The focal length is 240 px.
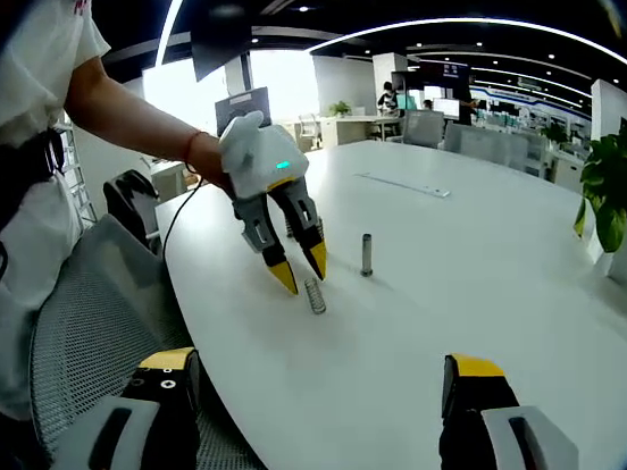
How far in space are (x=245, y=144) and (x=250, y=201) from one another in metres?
0.075

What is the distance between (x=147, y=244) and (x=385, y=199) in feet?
3.415

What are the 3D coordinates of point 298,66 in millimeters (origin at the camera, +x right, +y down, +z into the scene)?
(-336, -3650, 4270)

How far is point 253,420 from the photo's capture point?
0.158m

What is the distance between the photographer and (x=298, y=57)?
4.181 meters

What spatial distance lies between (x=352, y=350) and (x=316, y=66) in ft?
18.887

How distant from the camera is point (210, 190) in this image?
76.8 cm

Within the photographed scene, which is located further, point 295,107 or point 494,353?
point 295,107

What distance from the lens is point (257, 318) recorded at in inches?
10.52

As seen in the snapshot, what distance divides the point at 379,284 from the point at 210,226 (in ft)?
1.276

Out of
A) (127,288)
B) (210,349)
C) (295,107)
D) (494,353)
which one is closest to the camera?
(494,353)

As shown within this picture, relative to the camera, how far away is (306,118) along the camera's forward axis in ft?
14.799

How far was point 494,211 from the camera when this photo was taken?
0.430 meters

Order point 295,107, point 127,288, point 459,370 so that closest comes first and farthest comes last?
1. point 459,370
2. point 127,288
3. point 295,107

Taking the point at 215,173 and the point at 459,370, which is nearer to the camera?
the point at 459,370

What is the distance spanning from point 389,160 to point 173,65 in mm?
4413

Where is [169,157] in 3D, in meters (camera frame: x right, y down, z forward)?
(-0.182, -0.100, 0.255)

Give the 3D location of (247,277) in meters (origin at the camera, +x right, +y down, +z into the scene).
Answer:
(-0.097, 0.062, 0.337)

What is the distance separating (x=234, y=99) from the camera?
0.982 metres

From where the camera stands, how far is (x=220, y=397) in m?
0.178

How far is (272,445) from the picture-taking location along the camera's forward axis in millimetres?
137

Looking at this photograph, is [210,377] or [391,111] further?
[391,111]

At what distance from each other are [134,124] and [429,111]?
2745 mm
